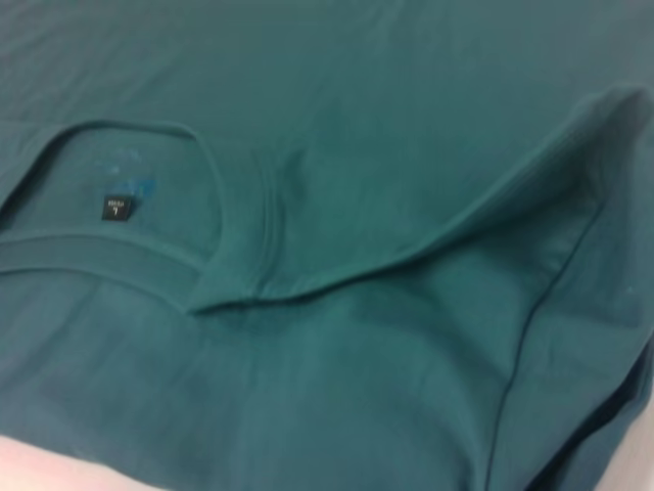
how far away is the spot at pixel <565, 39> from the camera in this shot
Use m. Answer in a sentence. The camera sees the spot at pixel <565, 39> at a depth of 0.322 m.
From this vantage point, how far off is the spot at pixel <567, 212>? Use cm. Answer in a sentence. The camera sees the spot at pixel <567, 212> at a depth of 26.0 cm.
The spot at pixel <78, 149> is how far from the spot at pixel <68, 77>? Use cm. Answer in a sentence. The actual distance between the spot at pixel <68, 77> and the spot at pixel <78, 149> is close to 7.9 cm.
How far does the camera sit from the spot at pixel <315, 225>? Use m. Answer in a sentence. The spot at pixel <315, 225> lies at roughly 0.296 m from the camera.
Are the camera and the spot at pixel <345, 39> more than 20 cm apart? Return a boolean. True
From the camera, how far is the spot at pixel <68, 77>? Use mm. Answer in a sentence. The spot at pixel <68, 77> is at a depth of 428 mm.
